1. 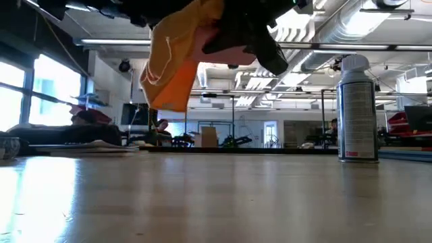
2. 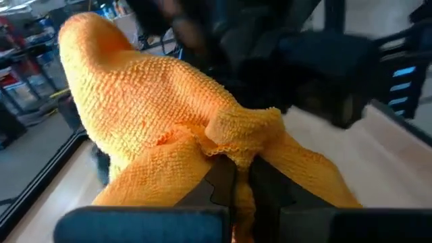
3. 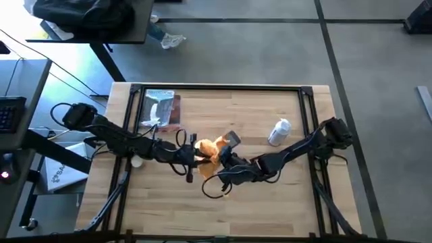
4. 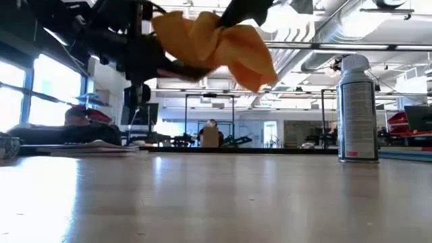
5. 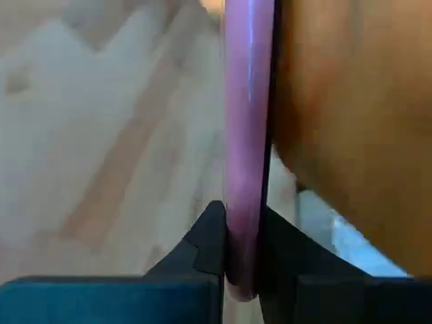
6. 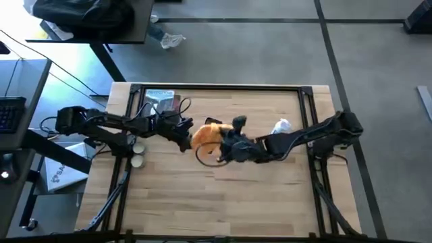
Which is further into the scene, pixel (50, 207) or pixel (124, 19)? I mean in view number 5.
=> pixel (124, 19)
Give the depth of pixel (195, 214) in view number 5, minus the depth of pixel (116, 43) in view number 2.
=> 17.8 cm
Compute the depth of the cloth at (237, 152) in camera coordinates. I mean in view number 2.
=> 9.2 cm
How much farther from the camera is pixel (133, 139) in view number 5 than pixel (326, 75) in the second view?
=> 15.4 cm
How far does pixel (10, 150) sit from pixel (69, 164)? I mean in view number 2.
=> 294.2 cm
